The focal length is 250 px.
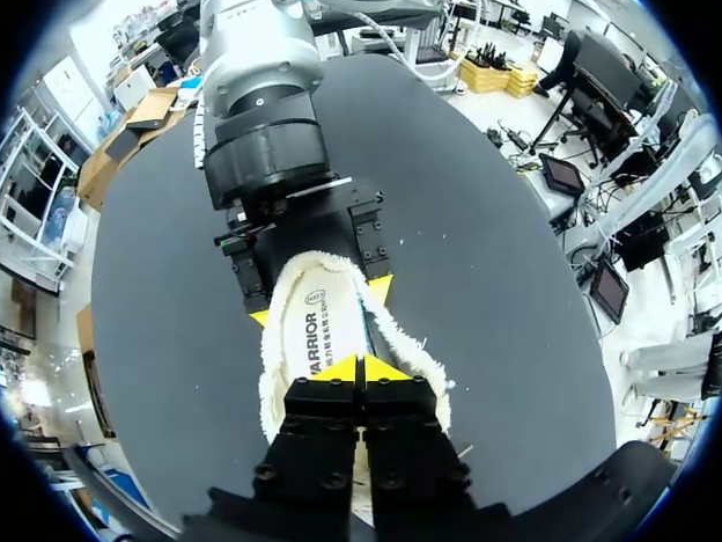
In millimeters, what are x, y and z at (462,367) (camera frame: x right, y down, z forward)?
(90, 86, 193)

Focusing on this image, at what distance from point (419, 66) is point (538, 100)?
63.66 inches

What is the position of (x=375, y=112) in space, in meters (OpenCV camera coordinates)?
(0.020, -0.219, 0.289)

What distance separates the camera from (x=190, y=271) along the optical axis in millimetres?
226

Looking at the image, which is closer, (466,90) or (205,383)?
(205,383)

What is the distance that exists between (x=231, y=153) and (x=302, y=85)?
0.315 feet

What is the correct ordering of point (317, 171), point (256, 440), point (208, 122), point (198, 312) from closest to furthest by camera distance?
point (317, 171) → point (256, 440) → point (198, 312) → point (208, 122)

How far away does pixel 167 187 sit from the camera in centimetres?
26.8

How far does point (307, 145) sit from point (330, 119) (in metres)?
0.240

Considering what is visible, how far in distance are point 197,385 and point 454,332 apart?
10.19 inches

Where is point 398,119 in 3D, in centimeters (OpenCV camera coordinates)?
(5.1, -20.4, 28.3)

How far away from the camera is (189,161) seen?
28.0 cm

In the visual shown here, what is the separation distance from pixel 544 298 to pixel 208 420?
14.75 inches

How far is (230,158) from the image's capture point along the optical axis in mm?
87

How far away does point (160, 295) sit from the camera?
0.218m

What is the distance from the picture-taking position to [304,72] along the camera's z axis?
0.127m

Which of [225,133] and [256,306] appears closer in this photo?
[225,133]

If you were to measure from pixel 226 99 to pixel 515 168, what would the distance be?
1566 millimetres

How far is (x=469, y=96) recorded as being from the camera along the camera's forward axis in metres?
1.412

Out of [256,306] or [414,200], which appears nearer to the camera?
[256,306]

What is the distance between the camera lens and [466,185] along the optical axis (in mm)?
248

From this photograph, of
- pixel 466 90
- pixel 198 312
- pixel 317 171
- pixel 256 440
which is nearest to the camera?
pixel 317 171

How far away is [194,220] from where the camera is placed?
245 mm
